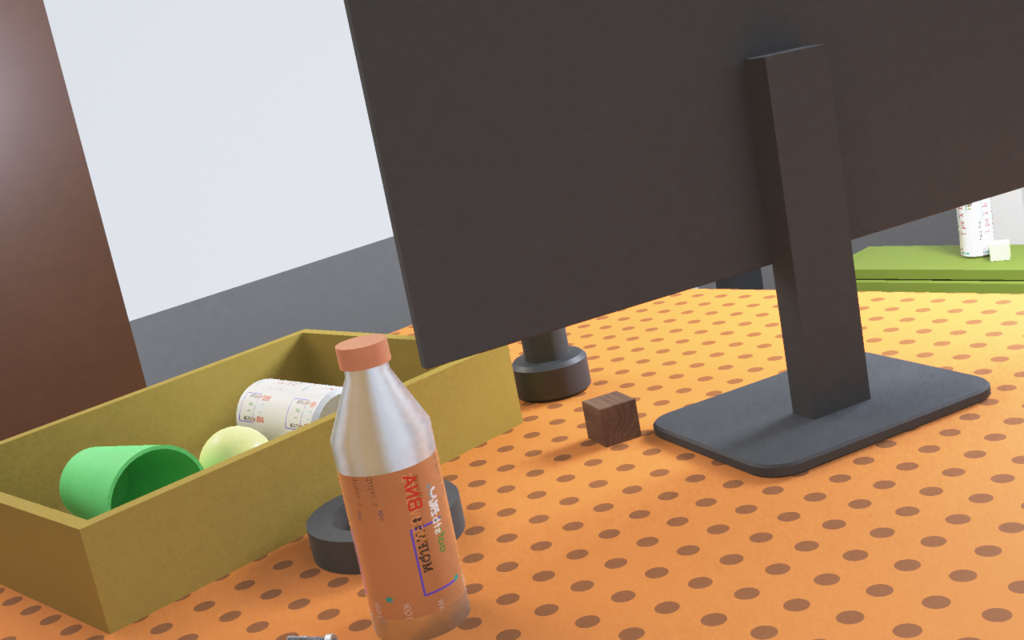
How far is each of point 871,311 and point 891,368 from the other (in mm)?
220

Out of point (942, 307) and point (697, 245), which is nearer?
point (697, 245)

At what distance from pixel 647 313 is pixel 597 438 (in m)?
0.411

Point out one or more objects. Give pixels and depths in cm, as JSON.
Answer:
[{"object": "cube", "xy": [611, 418], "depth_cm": 95.1}, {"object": "monitor", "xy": [690, 179], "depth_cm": 85.5}]

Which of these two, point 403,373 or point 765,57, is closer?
point 765,57

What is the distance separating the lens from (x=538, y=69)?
0.793 meters

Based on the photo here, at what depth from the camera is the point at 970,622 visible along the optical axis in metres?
0.607

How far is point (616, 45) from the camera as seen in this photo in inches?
32.11

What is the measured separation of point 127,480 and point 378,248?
542.4 cm

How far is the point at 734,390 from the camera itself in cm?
100.1

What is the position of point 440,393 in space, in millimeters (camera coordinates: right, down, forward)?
(-59, 60, 984)

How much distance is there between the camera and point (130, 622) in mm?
796

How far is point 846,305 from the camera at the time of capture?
0.897 metres

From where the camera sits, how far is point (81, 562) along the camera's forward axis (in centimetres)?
78.4

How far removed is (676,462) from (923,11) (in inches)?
15.66

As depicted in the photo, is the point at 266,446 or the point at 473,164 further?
the point at 266,446

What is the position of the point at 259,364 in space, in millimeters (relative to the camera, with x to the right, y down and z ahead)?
(-252, 44, 1199)

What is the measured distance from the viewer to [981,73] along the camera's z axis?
3.154ft
